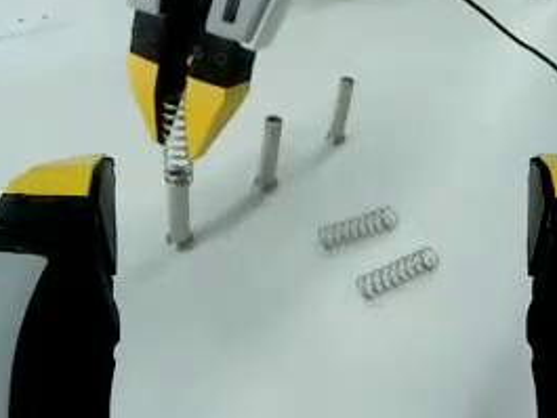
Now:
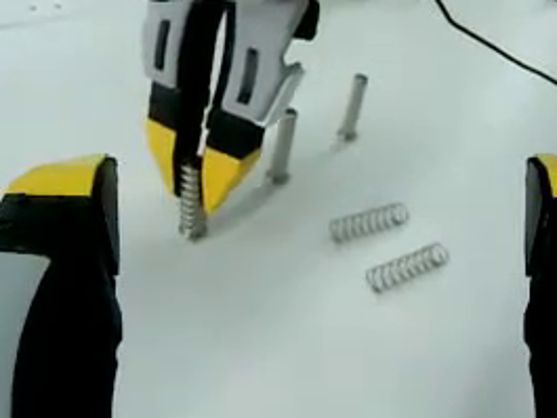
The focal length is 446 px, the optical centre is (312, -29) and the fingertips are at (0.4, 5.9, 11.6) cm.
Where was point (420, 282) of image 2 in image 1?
[411, 288]
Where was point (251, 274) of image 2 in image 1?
[242, 282]
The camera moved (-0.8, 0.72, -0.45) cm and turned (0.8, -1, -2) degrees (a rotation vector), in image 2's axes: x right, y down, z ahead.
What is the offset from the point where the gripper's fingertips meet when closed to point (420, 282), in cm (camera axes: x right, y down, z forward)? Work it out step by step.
Match in image 1: (411, 288)
Lens distortion: too large to triangulate
Estimated depth ≈ 21.2 cm
Right of the camera ≈ 6.4 cm
Down from the camera ≈ 18.6 cm
From the fingertips = (right, down, depth) - fingertips = (6.4, 18.6, 21.2) - (0.4, 5.9, 11.6) = (6.0, 12.7, 9.6) cm
Between the fingers? no
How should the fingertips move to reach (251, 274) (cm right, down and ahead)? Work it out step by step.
Match in image 1: (242, 282)
Lens distortion: too large to triangulate
Estimated depth ≈ 20.5 cm
Right of the camera ≈ -3.4 cm
Down from the camera ≈ 16.9 cm
From the fingertips = (right, down, depth) - fingertips = (-3.4, 16.9, 20.5) - (0.4, 5.9, 11.6) = (-3.8, 11.0, 8.9) cm
Between the fingers? no
